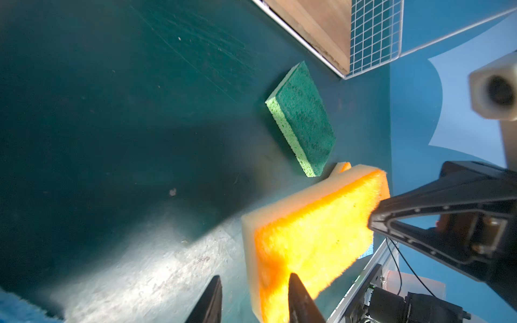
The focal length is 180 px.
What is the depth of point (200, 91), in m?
0.148
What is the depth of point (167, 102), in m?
0.133
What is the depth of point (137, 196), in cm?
12.2
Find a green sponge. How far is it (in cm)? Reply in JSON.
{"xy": [295, 103], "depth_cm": 20.0}
